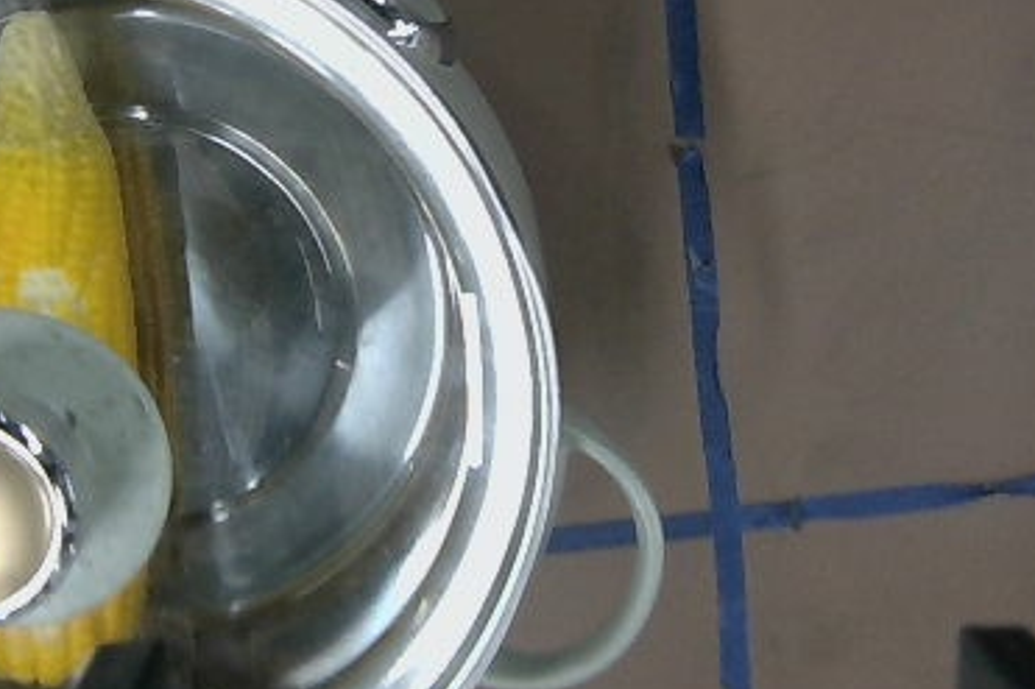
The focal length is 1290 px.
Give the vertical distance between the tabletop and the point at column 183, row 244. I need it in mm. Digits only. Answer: 39
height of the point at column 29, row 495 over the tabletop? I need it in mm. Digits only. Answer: 192
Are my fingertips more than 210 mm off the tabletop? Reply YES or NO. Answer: YES.
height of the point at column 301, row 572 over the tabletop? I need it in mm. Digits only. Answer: 60
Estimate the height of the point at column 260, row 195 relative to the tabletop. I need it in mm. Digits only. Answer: 40
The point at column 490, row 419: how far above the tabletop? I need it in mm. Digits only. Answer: 119
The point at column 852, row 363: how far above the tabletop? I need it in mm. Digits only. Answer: 0
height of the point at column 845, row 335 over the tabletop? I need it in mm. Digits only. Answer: 0
